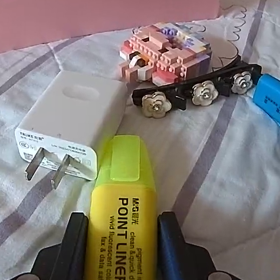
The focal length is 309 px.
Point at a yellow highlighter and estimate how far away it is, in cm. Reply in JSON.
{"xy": [122, 255], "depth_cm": 9.9}
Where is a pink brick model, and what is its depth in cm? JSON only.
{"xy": [167, 52], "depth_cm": 17.6}
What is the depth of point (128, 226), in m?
0.106
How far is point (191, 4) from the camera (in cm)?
24.6
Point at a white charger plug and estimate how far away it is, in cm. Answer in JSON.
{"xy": [72, 120], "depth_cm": 13.2}
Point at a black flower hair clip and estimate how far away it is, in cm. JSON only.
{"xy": [197, 92], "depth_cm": 16.7}
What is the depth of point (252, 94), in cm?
18.0
